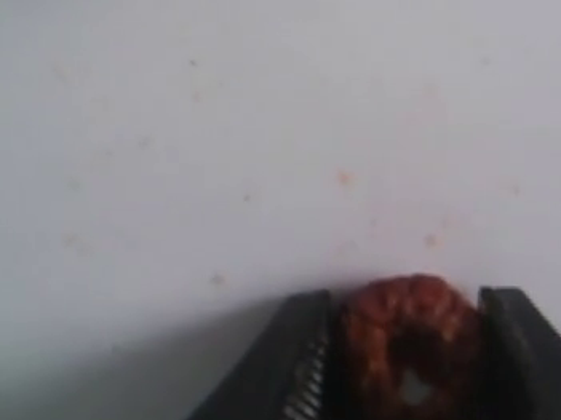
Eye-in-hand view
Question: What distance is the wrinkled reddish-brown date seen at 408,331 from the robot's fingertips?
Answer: Approx. 0.6 inches.

